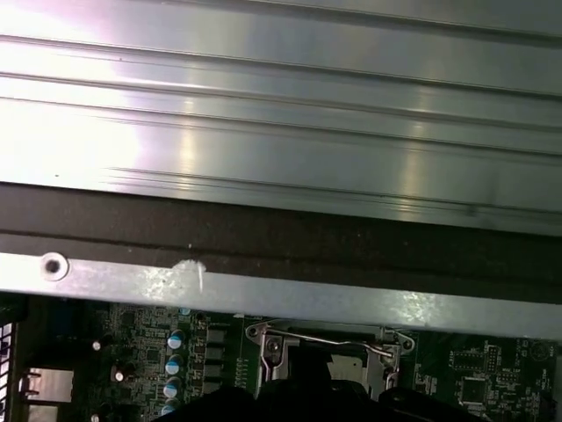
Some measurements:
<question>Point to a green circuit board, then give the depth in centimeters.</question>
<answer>(133, 352), 20.6 centimeters</answer>
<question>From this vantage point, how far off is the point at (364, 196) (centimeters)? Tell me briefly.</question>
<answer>From where the picture was taken, the point at (364, 196) is about 23.7 centimeters away.</answer>
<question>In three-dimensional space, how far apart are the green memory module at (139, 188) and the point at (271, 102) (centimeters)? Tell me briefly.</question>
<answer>I can't answer that: there isn't a green memory module in the photo.</answer>
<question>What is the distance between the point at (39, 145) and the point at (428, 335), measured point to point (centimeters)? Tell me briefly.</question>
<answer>The distance of the point at (39, 145) from the point at (428, 335) is about 28.0 centimeters.</answer>
